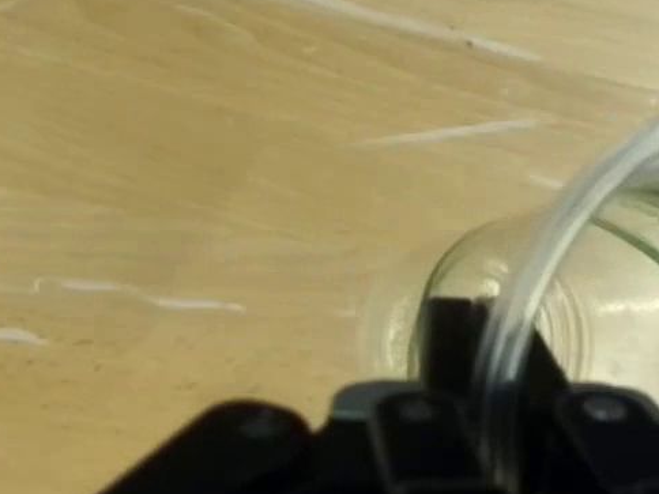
What is the distance between the camera and pixel 241,422? Tell me briefly.
Roughly 4.7 inches.
Is pixel 26,105 more distant from the camera than 30 inches?
no
What distance is there between pixel 241,422 and pixel 147,234? Tell me briefly.
The distance is about 10.9 inches.
